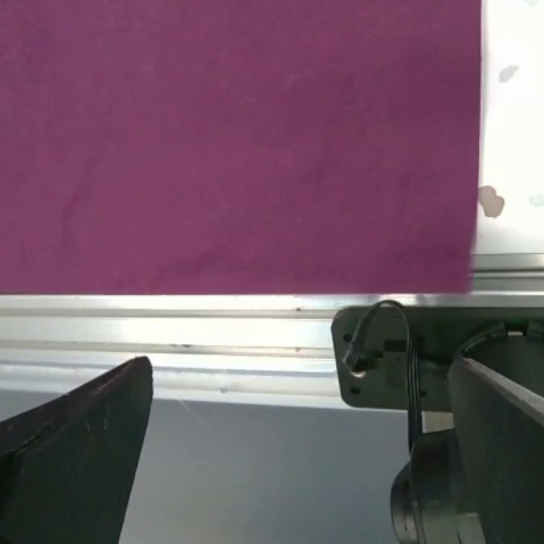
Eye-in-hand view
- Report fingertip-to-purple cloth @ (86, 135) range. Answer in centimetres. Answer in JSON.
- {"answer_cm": 20.7}
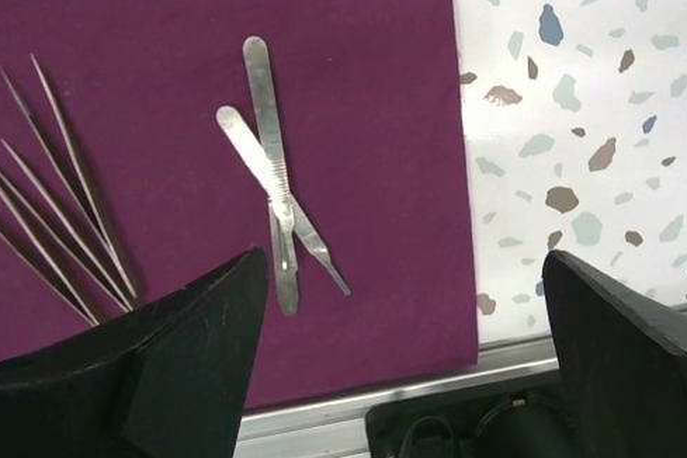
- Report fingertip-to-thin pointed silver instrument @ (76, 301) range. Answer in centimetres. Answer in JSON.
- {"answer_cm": 23.6}
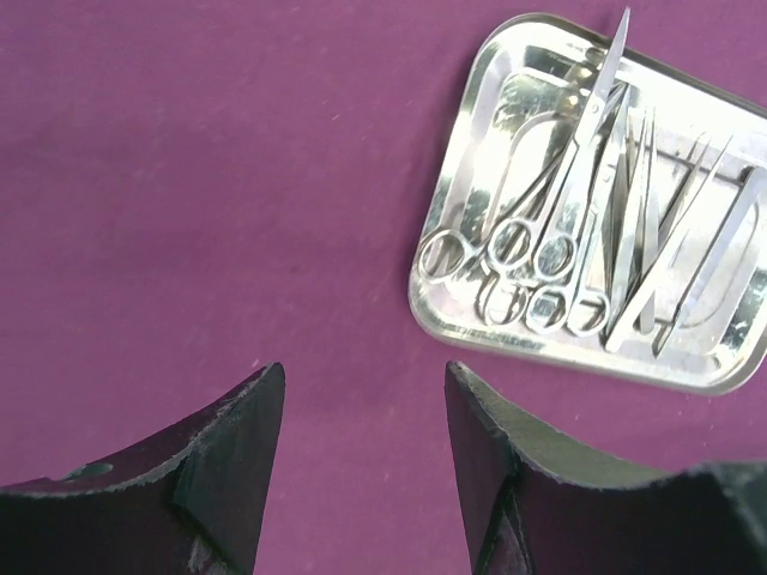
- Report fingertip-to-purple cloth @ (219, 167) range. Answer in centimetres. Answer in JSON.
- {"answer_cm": 12.6}
